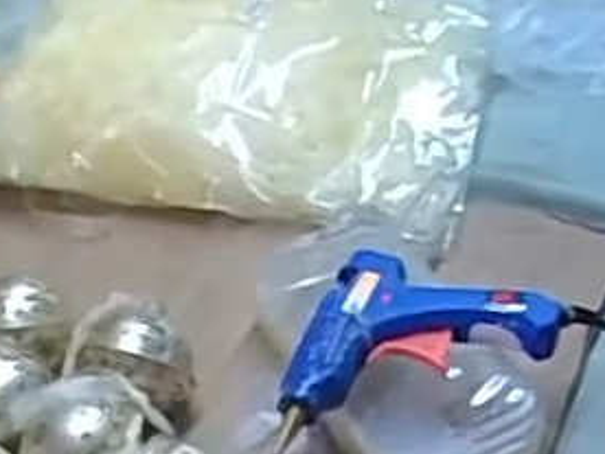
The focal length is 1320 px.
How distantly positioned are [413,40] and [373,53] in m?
0.03

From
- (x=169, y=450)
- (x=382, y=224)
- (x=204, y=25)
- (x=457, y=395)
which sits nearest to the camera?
(x=169, y=450)

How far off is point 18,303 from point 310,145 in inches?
8.19

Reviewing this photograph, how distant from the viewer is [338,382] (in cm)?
58.6

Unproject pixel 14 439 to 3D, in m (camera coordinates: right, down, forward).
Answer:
(-0.133, 0.098, 0.604)

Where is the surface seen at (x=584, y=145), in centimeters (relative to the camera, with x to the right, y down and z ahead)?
(17.1, -4.9, 80.8)

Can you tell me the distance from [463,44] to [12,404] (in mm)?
392

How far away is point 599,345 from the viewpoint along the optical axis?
2.185 ft

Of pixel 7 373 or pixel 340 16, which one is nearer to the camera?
pixel 7 373

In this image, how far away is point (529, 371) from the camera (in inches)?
24.22

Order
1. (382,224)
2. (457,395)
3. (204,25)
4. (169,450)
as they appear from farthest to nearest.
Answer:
(204,25) → (382,224) → (457,395) → (169,450)

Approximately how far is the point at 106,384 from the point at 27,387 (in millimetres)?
37

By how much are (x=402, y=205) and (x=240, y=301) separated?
0.11m

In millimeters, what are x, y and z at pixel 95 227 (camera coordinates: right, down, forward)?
(-122, 0, 775)

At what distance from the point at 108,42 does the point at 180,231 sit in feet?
0.42

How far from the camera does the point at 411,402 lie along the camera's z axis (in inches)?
24.32

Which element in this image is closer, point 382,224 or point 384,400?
point 384,400

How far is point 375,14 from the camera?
856mm

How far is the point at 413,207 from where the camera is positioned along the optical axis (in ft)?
2.42

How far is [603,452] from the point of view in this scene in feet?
2.06

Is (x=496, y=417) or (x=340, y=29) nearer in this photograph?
(x=496, y=417)

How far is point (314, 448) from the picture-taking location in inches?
24.37

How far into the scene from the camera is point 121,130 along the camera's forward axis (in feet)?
2.54
